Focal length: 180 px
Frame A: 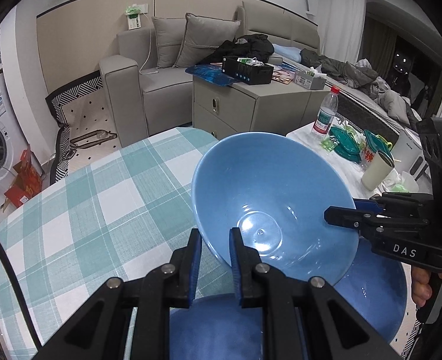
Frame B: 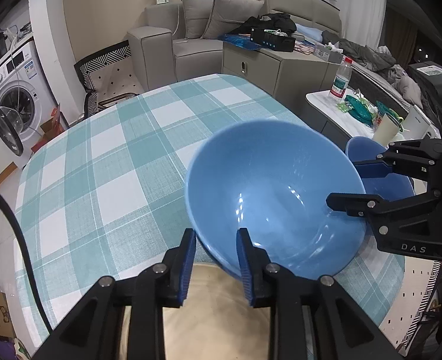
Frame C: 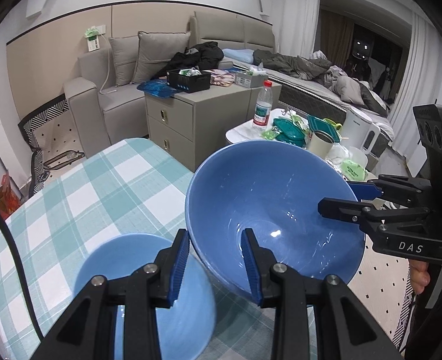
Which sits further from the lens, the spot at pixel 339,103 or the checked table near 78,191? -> the spot at pixel 339,103
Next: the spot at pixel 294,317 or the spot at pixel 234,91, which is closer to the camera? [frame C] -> the spot at pixel 294,317
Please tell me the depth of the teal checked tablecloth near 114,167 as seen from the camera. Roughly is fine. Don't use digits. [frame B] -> twenty-seven centimetres
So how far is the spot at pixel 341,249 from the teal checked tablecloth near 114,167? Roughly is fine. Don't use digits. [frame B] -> thirty-three centimetres
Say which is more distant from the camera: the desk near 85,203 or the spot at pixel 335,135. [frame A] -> the spot at pixel 335,135
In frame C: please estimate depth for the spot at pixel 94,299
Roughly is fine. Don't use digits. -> five centimetres
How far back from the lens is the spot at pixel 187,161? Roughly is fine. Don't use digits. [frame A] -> thirty-six centimetres
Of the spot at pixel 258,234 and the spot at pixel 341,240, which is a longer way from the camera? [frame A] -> the spot at pixel 258,234
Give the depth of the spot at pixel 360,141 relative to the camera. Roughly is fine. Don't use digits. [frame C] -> sixty-six centimetres
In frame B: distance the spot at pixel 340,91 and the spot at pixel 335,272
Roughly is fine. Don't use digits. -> seventy-seven centimetres
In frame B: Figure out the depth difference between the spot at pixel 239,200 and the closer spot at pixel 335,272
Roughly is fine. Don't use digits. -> nine centimetres
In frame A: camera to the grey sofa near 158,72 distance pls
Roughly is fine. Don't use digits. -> one hundred seven centimetres
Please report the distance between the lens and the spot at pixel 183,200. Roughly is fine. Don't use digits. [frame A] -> thirty centimetres
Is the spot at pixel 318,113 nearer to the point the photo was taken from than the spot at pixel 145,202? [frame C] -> no
